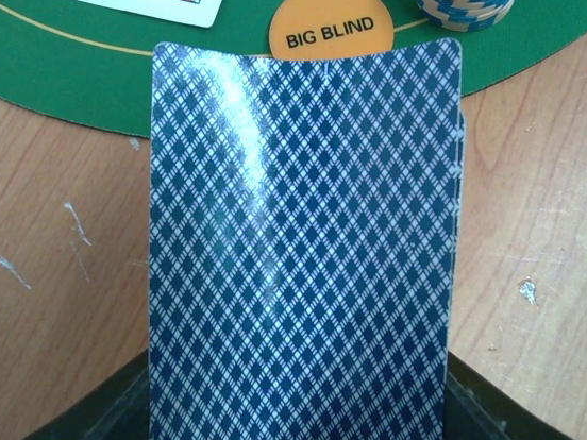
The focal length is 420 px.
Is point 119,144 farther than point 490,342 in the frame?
Yes

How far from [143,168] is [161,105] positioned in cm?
9.3

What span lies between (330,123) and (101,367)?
125mm

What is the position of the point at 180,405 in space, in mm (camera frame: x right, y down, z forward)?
(-20, 33, 74)

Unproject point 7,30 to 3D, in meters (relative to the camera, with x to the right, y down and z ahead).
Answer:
(-0.124, -0.082, 0.175)

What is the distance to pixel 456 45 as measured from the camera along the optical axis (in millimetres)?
72

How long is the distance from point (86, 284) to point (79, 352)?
0.95 inches

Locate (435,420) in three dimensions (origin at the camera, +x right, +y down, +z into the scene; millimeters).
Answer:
(25, 36, 75)

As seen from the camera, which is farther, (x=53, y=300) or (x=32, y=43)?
(x=32, y=43)

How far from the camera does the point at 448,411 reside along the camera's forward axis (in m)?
0.072

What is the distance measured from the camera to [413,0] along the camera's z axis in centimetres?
16.7

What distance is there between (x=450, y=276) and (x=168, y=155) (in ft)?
0.179

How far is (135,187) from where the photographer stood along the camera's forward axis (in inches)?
6.28

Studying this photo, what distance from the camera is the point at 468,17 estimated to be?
150 millimetres

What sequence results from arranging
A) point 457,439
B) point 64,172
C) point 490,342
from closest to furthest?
point 457,439 < point 490,342 < point 64,172

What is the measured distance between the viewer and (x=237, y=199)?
7.5 centimetres

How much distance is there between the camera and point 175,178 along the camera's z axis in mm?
75

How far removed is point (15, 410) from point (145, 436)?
10.5 centimetres

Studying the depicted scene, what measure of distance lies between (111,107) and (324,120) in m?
0.124

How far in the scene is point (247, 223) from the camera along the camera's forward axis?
75mm

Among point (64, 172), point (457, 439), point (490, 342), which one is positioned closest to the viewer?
point (457, 439)

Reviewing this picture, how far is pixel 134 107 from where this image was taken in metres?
0.164

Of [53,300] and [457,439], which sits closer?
[457,439]
